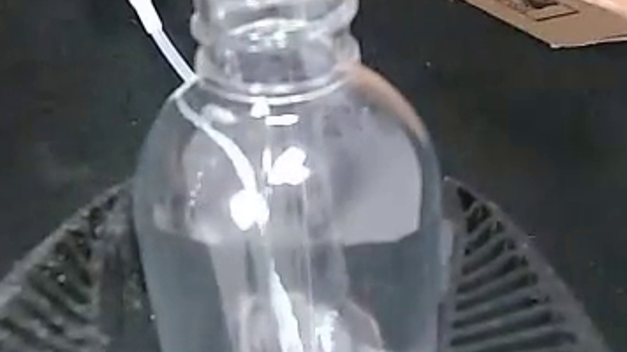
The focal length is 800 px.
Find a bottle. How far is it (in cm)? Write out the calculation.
Location: (287, 213)
Endpoints: (138, 241), (441, 241)
Apparent span = 441 - 138 = 303 px
Actual span ≈ 4.4 cm
Depth = focal length · actual span / apparent span = 800 · 4.4 / 303 = 11.6 cm
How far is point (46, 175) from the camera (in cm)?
21.5
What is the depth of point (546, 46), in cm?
22.6
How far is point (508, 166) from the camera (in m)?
0.23
